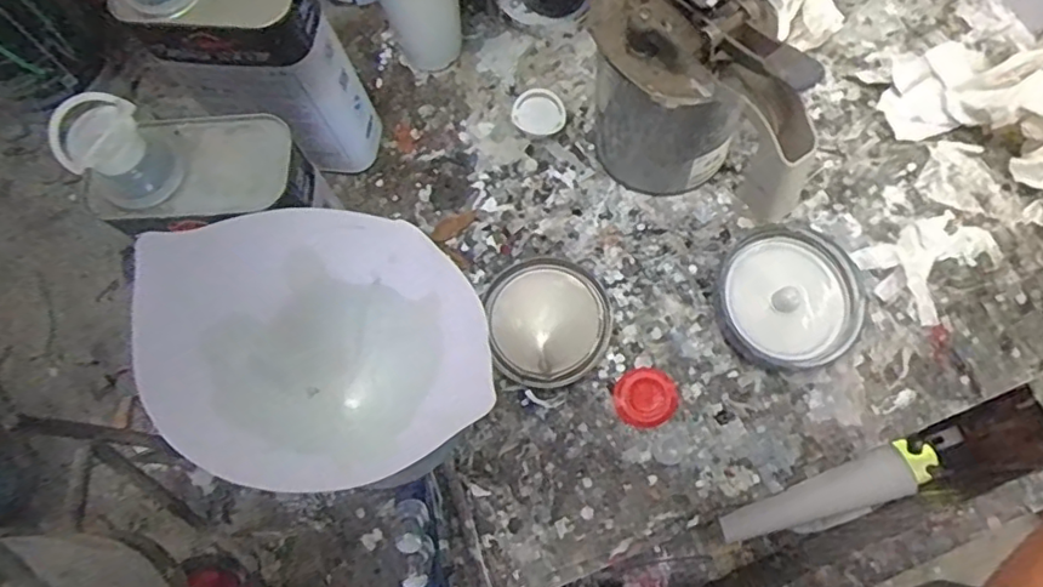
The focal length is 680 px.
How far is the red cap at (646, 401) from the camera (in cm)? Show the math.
Opposite edges: (612, 397), (679, 397)
True size ~ 4.9 cm
Size in the image = 679 - 612 = 67 px
Distance from the camera = focal length * true size / size in the image = 680 * 4.9 / 67 = 49.7 cm
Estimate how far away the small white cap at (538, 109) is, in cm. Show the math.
Opposite edges: (510, 113), (567, 113)
True size ~ 4.7 cm
Size in the image = 567 - 510 = 57 px
Distance from the camera = focal length * true size / size in the image = 680 * 4.7 / 57 = 56.1 cm
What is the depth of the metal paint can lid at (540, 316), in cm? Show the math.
Opposite edges: (548, 257), (548, 389)
True size ~ 9.9 cm
Size in the image = 389 - 257 = 132 px
Distance from the camera = focal length * true size / size in the image = 680 * 9.9 / 132 = 51.0 cm
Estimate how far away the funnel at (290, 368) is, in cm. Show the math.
Opposite edges: (130, 349), (490, 352)
True size ~ 13.9 cm
Size in the image = sqrt((490 - 130)**2 + (352 - 349)**2) = 360 px
Distance from the camera = focal length * true size / size in the image = 680 * 13.9 / 360 = 26.3 cm
